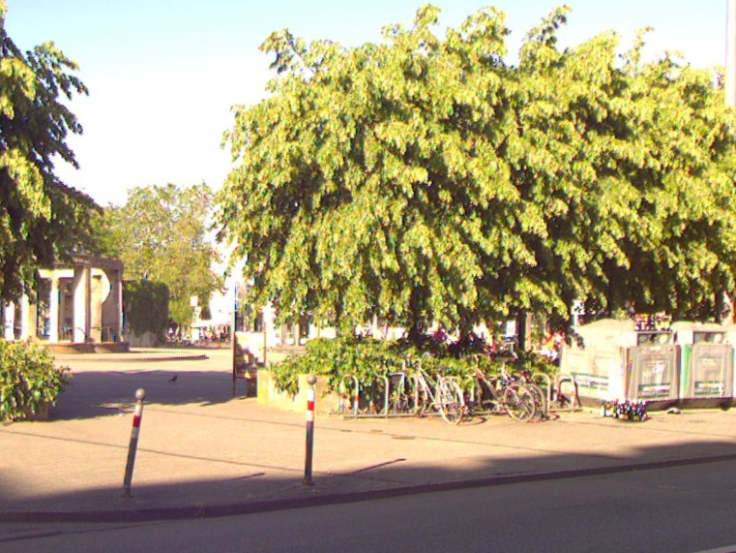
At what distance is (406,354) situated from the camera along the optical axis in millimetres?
16697

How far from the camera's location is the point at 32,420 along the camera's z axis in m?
12.7

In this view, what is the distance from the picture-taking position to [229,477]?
9.45m

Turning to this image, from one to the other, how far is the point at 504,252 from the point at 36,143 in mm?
8219

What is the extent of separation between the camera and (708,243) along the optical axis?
21026 mm

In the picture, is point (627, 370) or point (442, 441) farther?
point (627, 370)

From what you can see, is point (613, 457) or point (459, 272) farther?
point (459, 272)

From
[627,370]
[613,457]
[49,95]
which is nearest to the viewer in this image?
[613,457]

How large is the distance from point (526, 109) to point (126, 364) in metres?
12.7

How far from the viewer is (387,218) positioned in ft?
53.2

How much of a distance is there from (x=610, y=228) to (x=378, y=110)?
4.96 metres

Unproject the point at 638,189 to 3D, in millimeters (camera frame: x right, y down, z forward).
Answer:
(5006, -1575, 19633)

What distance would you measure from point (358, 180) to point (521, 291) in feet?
12.2

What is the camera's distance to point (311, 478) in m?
9.53

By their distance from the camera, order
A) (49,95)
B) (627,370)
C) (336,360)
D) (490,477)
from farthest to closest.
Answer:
1. (627,370)
2. (336,360)
3. (49,95)
4. (490,477)

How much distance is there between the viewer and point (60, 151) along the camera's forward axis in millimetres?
14561

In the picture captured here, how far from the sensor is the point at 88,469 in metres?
9.37

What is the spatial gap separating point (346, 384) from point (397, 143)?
3.90 meters

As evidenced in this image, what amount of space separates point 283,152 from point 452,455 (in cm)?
636

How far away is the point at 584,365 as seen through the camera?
18.6 metres

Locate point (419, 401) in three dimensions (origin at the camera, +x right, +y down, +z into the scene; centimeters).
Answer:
(79, 199, 1614)

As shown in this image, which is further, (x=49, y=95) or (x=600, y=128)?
(x=600, y=128)

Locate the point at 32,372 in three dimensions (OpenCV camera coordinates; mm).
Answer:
(-4927, 1354, 13403)
